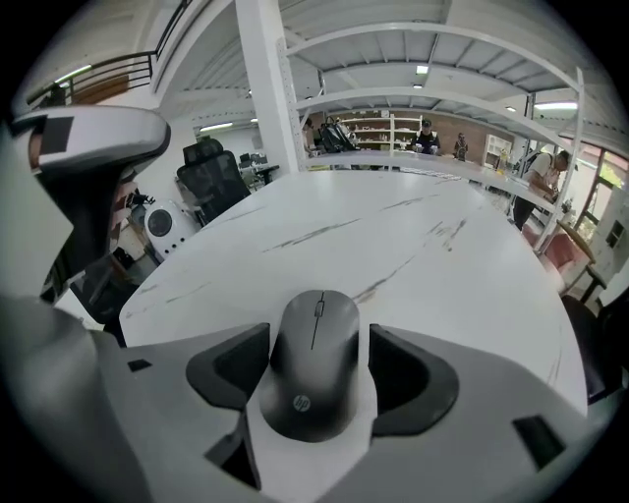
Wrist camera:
If I'm looking through this camera, how far away is the dark grey computer mouse at [315, 363] (m)? -> About 0.067m from the camera.
Point [225, 156] is how far from the camera (m)? -> That's 1.016m.
Is distance camera to point [260, 235] smaller than 0.4m? -> yes
What's the depth of point [428, 318] in this frame (m)? -> 0.103m from the camera.
distance from camera to point [323, 317] (m)? -> Estimated at 0.088m.
Where along the depth axis is point [402, 252], counting from the camera (m)? -> That's 0.164m.
Can you estimate how far point [293, 167] is from the dark grey computer mouse at [315, 363] (m)? -> I'd say 1.206m.
